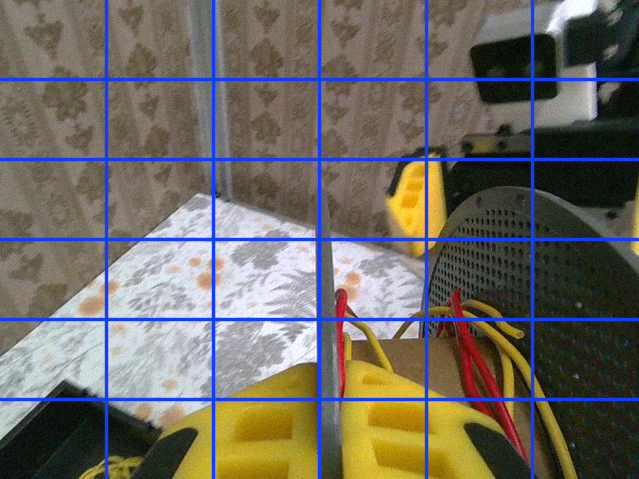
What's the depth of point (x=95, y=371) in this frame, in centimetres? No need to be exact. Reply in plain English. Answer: Point (x=95, y=371) sits 53 cm from the camera.
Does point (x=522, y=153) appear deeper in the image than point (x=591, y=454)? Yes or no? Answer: Yes.
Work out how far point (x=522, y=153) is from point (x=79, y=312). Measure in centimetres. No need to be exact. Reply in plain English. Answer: Straight-line distance, point (x=522, y=153) to point (x=79, y=312): 64 cm.
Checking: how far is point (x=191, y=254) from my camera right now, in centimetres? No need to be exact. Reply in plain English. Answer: Along the camera's viewing axis, point (x=191, y=254) is 72 cm out.
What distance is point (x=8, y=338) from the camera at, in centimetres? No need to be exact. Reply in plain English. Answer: The distance between the camera and point (x=8, y=338) comes out to 54 cm.
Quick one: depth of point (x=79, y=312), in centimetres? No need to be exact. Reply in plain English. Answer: The distance from the camera to point (x=79, y=312) is 60 cm.
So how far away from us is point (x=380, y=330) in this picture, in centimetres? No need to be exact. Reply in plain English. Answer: Point (x=380, y=330) lies at roughly 63 cm from the camera.
